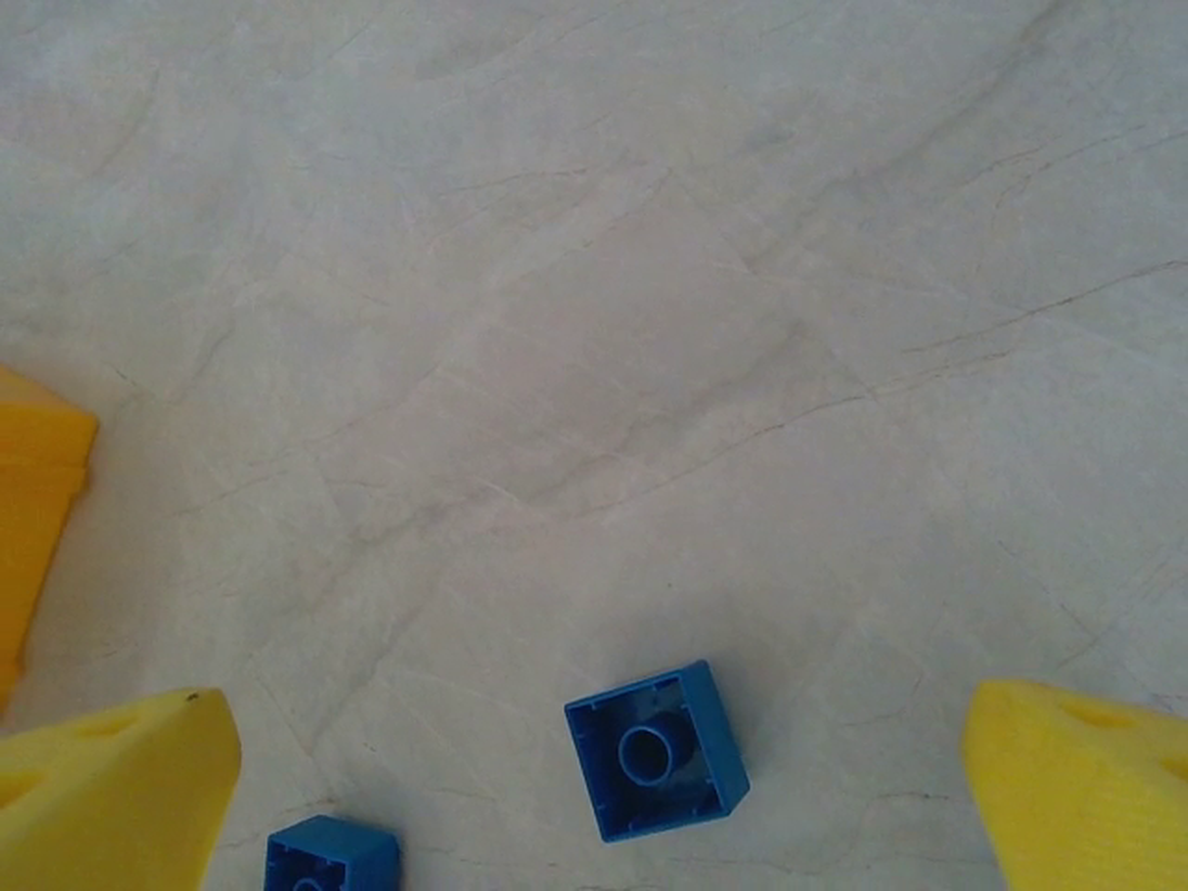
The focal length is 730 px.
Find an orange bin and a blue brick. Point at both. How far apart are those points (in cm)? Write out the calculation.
Orange bin: at (47, 437), depth: about 29.3 cm
Blue brick: at (654, 741), depth: about 17.7 cm
Gap in the image plane: about 24.7 cm
Depth gap = 29.3 - 17.7 = 11.6 cm
Total distance = sqrt(gap in the image plane^2 + depth gap^2) = sqrt(24.7^2 + 11.6^2) = 27.3 cm
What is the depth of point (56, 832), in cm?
6.4
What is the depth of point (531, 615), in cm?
20.6
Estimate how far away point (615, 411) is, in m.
0.20
